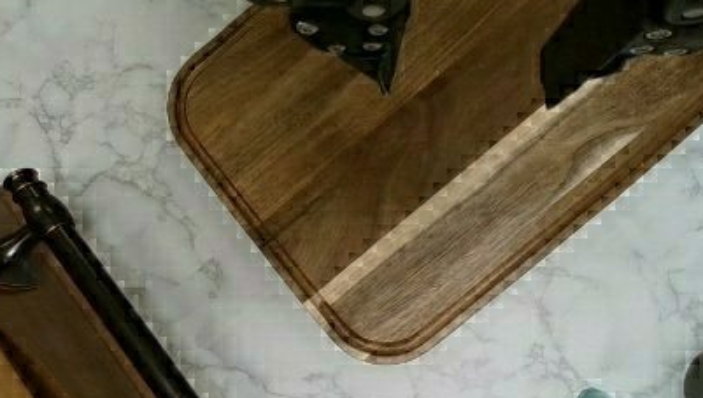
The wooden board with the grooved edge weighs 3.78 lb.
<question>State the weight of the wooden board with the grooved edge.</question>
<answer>The wooden board weighs 3.78 lb.</answer>
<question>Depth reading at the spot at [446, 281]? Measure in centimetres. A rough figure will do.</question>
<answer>42</answer>
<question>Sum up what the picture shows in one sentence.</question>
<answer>The picture shows a robot gripper's black fingers above a grooved wooden board on a marble-patterned surface, with a dark-handled wooden object at the lower left.</answer>
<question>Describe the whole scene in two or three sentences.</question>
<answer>A brown wooden board with rounded corners and a groove along its edge lies at an angle on a white surface with grey marble veining. Two black gripper fingers with metal screws reach in from the top. At the lower left is part of a wooden object with a dark metal bar handle, and small parts of other objects show at the lower right edge.</answer>
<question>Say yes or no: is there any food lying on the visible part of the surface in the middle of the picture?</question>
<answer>No, there is no food.</answer>
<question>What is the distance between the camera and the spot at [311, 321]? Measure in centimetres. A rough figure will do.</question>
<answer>44</answer>
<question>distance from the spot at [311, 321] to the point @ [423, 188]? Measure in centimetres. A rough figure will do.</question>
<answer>14</answer>
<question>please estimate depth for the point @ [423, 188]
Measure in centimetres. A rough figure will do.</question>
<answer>43</answer>
